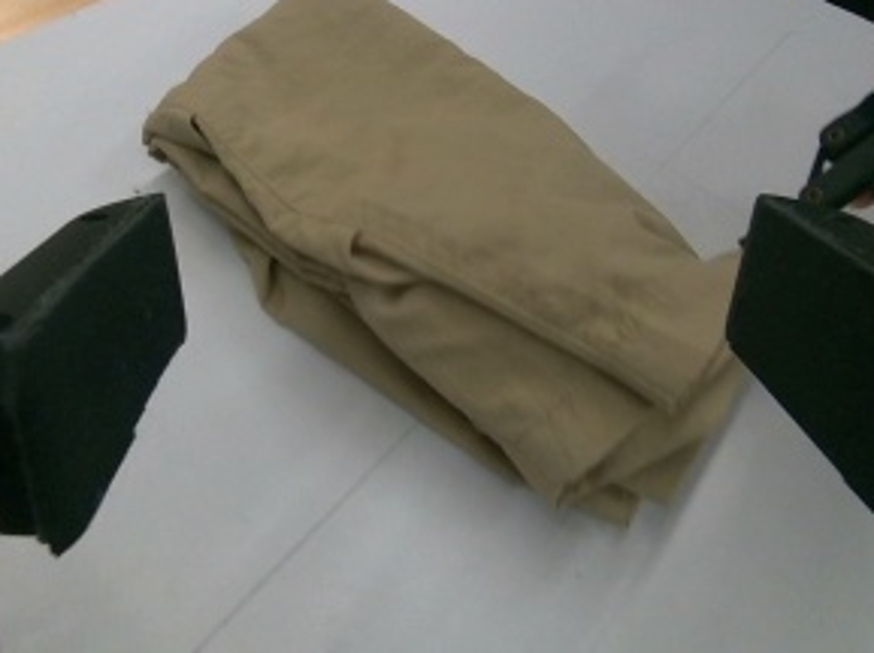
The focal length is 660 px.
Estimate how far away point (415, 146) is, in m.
0.267
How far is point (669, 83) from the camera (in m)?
0.389
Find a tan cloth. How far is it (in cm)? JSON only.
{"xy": [440, 213], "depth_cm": 22.7}
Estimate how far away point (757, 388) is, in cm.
27.4
